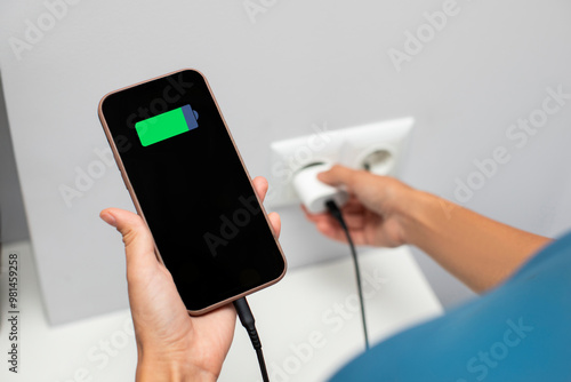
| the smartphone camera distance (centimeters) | 62.5 |
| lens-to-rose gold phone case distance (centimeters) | 60.5 |
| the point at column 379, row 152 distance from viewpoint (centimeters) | 74.4 |
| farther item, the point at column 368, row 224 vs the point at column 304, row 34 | point at column 368, row 224 |
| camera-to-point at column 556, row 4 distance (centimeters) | 69.0 |
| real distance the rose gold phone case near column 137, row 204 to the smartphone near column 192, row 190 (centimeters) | 4.2 |
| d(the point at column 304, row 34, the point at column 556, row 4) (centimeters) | 20.7 |
